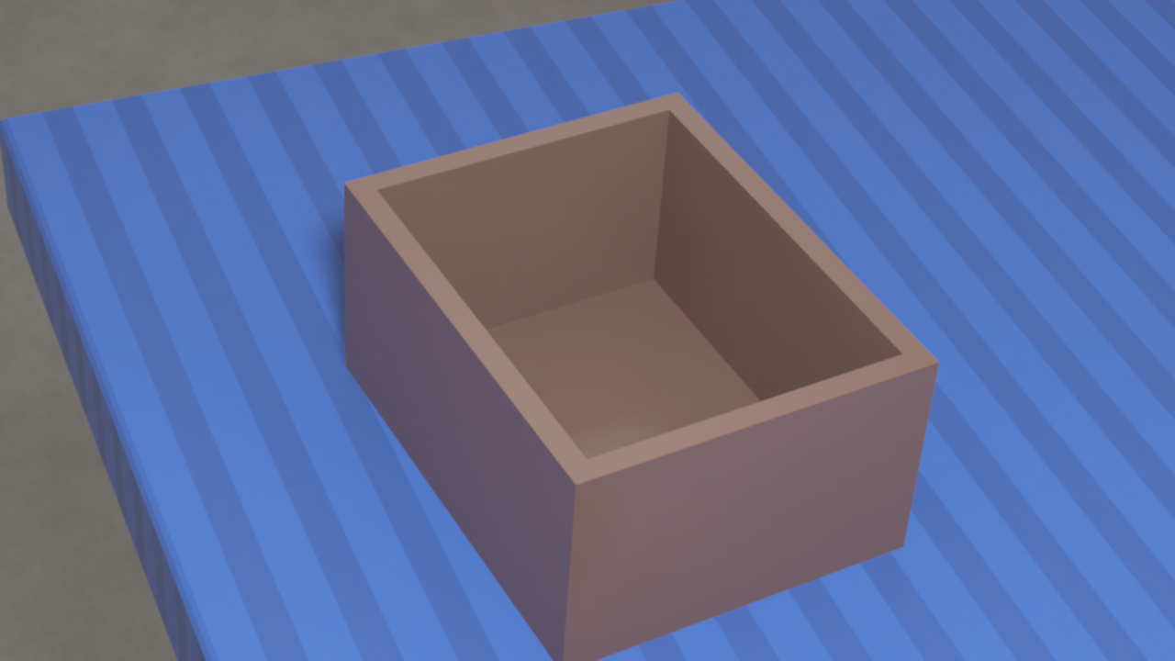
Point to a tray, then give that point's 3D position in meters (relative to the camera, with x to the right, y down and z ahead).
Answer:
(623, 352), at (0.008, 0.005, 0.549)

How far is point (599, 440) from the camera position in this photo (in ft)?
1.727

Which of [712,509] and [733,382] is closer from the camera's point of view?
[712,509]

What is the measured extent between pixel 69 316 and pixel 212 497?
0.073 m

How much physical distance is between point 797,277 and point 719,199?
31 millimetres

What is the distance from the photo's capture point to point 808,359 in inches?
20.27

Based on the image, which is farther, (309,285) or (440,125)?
(440,125)

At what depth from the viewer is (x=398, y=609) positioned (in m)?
0.490

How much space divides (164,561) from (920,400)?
153 millimetres

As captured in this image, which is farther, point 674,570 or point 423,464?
point 423,464

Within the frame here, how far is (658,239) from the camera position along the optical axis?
1.841ft

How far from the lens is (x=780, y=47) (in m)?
0.651

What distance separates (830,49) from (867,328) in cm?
17.7

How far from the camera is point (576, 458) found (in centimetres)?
45.3

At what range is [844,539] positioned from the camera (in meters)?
0.499

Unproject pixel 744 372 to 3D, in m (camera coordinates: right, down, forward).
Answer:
(0.034, 0.009, 0.542)

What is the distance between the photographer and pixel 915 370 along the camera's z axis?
0.477 metres

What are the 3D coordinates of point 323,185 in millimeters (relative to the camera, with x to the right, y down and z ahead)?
(-62, -34, 594)
